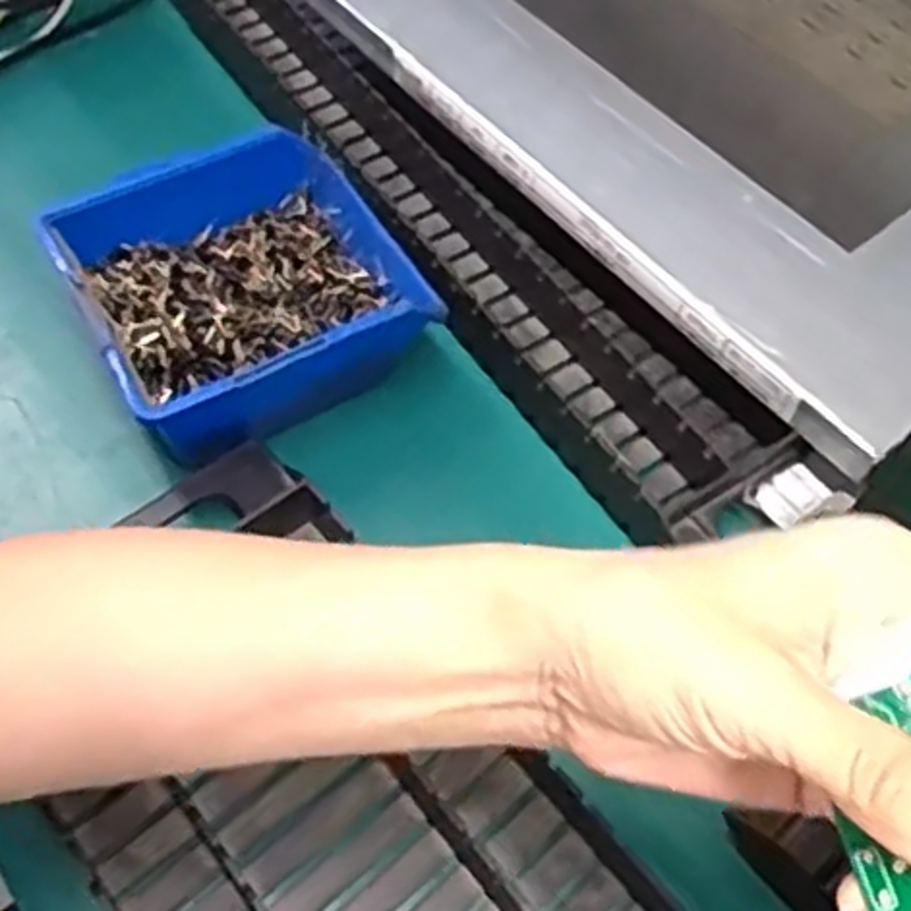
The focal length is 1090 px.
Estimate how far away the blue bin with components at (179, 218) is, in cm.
44.9
